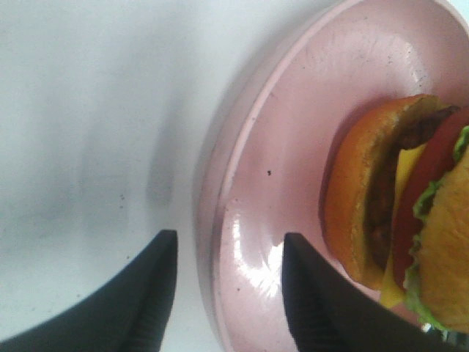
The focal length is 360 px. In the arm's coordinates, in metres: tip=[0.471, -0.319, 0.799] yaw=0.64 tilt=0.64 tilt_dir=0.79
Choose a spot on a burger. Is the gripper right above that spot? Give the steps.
Burger: pixel (410, 213)
Going straight down, the gripper lands at: (184, 222)
Error right in the picture ≈ 0.071 m
Error up in the picture ≈ 0.005 m
Picture right, in the arm's axes = (cos(yaw), sin(yaw)) = (cos(0.64), sin(0.64)) = (0.802, 0.597)
Picture up, in the arm's axes = (-sin(yaw), cos(yaw)) = (-0.597, 0.802)
Move = error right × picture right + error up × picture up = 0.071 × (0.802, 0.597) + 0.005 × (-0.597, 0.802) = (0.054, 0.046) m
Goal = tip + move = (0.471, -0.319) + (0.054, 0.046) = (0.525, -0.273) m
Length of the move = √(0.054² + 0.046²) = 0.071 m
Lined up (within 0.02 m)? 0.071 ≥ 0.02, so no
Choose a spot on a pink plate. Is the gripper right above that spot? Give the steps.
Pink plate: pixel (293, 125)
Going straight down, the gripper lands at: (184, 222)
Error right in the picture ≈ 0.051 m
Error up in the picture ≈ 0.035 m
Picture right, in the arm's axes = (cos(yaw), sin(yaw)) = (cos(0.64), sin(0.64)) = (0.802, 0.597)
Picture up, in the arm's axes = (-sin(yaw), cos(yaw)) = (-0.597, 0.802)
Move = error right × picture right + error up × picture up = 0.051 × (0.802, 0.597) + 0.035 × (-0.597, 0.802) = (0.020, 0.059) m
Goal = tip + move = (0.471, -0.319) + (0.020, 0.059) = (0.491, -0.260) m
Length of the move = √(0.020² + 0.059²) = 0.062 m
Lined up (within 0.02 m)? 0.062 ≥ 0.02, so no
